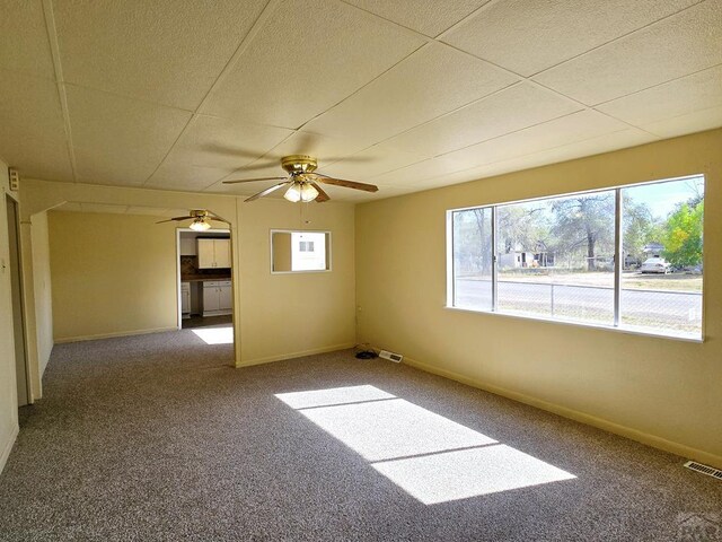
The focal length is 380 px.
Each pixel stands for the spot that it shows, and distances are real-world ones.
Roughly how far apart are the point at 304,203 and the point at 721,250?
444cm

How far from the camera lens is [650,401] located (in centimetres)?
291

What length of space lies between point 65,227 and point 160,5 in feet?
22.4

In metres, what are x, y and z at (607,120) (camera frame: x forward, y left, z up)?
(2.37, -1.53, 0.94)

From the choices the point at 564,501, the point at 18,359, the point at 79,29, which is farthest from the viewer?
the point at 18,359

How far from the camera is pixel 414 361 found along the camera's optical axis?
5055 millimetres

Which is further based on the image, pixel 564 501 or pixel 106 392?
pixel 106 392

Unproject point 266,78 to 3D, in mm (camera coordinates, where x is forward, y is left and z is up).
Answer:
(1753, 433, 884)

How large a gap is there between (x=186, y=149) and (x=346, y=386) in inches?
114

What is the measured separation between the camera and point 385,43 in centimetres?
148

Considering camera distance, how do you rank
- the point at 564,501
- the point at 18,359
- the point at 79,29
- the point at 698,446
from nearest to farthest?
the point at 79,29
the point at 564,501
the point at 698,446
the point at 18,359

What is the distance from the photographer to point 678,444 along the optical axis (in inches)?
109

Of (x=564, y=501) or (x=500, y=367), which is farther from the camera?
(x=500, y=367)

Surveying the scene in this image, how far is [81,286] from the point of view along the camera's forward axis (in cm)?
664

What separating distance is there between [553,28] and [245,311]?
15.1ft

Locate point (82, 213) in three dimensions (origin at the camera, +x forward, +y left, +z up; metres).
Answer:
(6.62, 4.83, 0.99)

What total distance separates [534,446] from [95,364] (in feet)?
18.0

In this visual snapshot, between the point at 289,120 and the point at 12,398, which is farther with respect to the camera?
the point at 12,398

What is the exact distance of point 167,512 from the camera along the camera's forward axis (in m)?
2.19

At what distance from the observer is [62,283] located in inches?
255

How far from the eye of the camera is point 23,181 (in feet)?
12.6

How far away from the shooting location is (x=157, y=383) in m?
4.45

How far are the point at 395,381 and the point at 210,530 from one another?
8.92 feet
